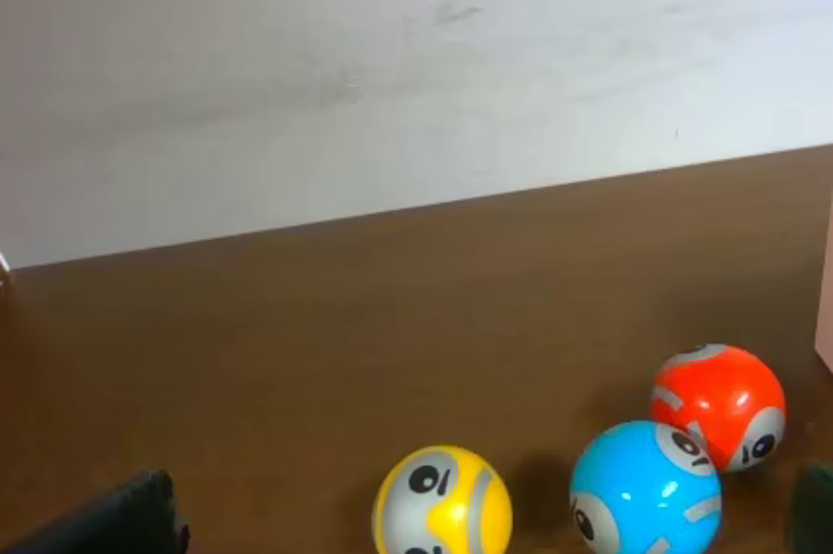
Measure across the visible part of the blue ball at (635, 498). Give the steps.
Physical span ~ 5.6 cm
Edges: (570, 498), (720, 498)
Span in pixels = 720 - 570 = 150 px
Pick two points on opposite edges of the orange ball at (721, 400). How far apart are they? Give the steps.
Physical span ~ 5.8 cm
Edges: (669, 360), (778, 445)
Span in pixels = sqrt((778 - 669)**2 + (445 - 360)**2) = 138 px
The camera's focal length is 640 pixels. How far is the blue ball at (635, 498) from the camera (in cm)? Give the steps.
Depth = focal length * physical span / span in pixels = 640 * 5.6 / 150 = 23.9 cm
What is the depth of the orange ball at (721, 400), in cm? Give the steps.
Depth = focal length * physical span / span in pixels = 640 * 5.8 / 138 = 26.9 cm
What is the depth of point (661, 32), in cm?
55.6
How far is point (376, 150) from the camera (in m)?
0.615
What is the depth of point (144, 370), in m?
0.460
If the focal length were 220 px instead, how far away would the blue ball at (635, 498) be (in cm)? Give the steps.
Depth = focal length * physical span / span in pixels = 220 * 5.6 / 150 = 8.2 cm
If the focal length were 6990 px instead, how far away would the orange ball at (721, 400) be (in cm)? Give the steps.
Depth = focal length * physical span / span in pixels = 6990 * 5.8 / 138 = 293.8 cm
